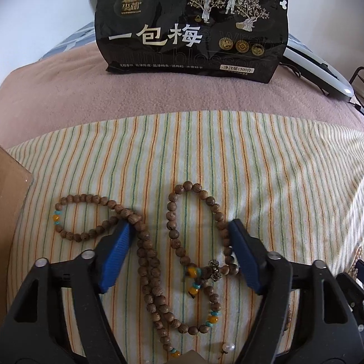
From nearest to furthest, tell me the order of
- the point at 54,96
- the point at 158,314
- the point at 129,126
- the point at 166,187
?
the point at 158,314
the point at 166,187
the point at 129,126
the point at 54,96

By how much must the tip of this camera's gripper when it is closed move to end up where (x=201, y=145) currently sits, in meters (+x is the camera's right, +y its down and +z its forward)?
(0.018, -0.060, 0.005)

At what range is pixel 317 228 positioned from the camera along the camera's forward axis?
0.11 meters

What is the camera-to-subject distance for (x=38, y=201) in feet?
0.37

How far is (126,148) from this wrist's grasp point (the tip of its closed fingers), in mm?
73

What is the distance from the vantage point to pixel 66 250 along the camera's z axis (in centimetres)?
9.9

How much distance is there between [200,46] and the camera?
0.15m

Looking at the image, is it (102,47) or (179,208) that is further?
(102,47)

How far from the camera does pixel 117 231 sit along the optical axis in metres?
0.09

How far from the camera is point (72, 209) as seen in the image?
0.11 metres

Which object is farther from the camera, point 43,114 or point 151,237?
point 43,114

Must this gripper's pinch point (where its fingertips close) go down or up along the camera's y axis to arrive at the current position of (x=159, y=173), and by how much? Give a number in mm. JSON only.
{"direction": "up", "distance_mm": 37}

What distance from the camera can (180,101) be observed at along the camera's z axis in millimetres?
162

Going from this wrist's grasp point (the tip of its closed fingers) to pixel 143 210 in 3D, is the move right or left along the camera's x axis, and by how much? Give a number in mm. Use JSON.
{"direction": "left", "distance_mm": 24}

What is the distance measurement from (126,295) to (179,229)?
0.190 feet

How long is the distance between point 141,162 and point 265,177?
3.88 inches

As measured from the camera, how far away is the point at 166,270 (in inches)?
3.88

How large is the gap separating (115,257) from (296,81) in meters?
0.33

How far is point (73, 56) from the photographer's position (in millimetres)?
225

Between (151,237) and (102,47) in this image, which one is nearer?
(151,237)

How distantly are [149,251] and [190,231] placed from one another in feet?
0.10

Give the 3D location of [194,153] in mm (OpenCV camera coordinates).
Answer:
(10, -22, 133)

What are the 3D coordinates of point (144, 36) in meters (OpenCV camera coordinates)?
(-0.043, -0.166, 0.143)

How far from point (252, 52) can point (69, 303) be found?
0.994 ft

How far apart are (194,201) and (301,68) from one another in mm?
288

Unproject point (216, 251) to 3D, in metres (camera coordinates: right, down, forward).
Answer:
(0.022, 0.045, 0.104)

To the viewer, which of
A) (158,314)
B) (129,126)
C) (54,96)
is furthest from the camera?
(54,96)
